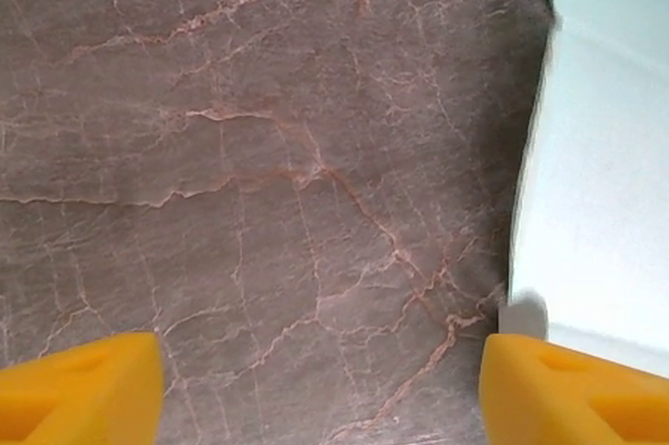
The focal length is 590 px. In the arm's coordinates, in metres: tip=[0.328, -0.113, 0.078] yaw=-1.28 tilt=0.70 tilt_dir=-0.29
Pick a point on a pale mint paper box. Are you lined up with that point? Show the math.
Pale mint paper box: pixel (654, 241)
Going straight down, the gripper lands at: (216, 303)
Offset right in the picture: about 0.163 m
Offset up in the picture: about 0.012 m
Picture right, in the arm's axes = (cos(yaw), sin(yaw)) = (cos(-1.28), sin(-1.28)) = (0.287, -0.958)
Picture up, in the arm's axes = (-sin(yaw), cos(yaw)) = (0.958, 0.287)
Move = offset right * picture right + offset up * picture up = 0.163 * (0.287, -0.958) + 0.012 * (0.958, 0.287) = (0.058, -0.153) m
Target = tip + move = (0.328, -0.113) + (0.058, -0.153) = (0.386, -0.266) m
Length of the move = sqrt(0.058^2 + (-0.153)^2) = 0.164 m
Lined up (within 0.02 m)? 0.164 >= 0.02, so no
